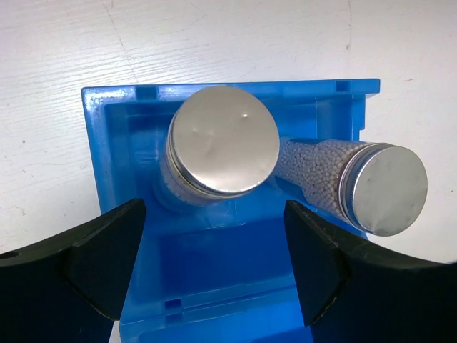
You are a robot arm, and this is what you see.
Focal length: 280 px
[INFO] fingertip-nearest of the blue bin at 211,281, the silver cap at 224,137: the silver cap
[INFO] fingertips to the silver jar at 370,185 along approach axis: 19mm
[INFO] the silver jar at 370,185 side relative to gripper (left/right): right
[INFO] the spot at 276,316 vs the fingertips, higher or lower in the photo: lower
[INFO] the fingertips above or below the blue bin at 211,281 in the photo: above
